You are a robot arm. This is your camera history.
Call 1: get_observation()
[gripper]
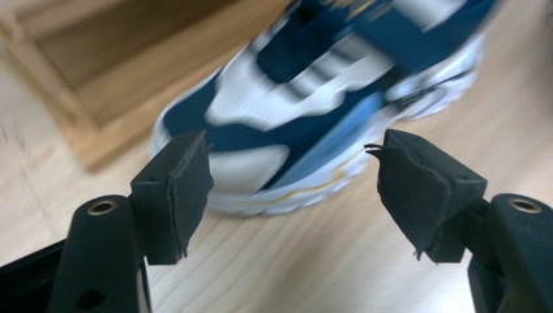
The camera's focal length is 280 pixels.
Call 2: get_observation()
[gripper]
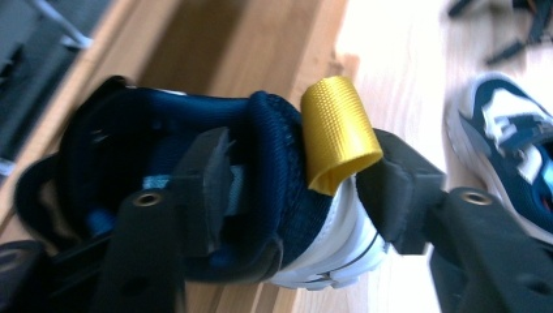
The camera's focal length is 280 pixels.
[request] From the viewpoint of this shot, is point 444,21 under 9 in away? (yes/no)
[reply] No.
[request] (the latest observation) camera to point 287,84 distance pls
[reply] About 8 in.
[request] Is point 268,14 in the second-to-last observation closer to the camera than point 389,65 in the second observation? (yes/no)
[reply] Yes.
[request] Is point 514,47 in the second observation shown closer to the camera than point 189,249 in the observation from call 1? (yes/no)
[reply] No.
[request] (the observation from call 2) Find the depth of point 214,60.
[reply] About 9 in.
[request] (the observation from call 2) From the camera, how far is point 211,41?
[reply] About 10 in.
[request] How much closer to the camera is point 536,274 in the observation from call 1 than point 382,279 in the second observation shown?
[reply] 10 in.
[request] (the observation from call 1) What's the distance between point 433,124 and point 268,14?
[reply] About 7 in.
